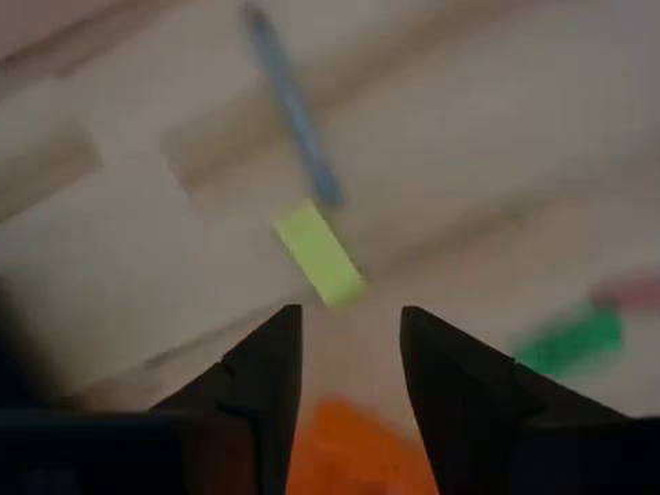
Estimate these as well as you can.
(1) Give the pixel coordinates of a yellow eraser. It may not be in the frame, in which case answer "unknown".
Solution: column 319, row 253
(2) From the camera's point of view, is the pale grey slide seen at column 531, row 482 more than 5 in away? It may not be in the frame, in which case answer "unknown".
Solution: unknown
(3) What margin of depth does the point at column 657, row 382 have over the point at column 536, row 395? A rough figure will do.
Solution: approximately 6 in
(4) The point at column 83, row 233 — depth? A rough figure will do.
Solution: approximately 8 in
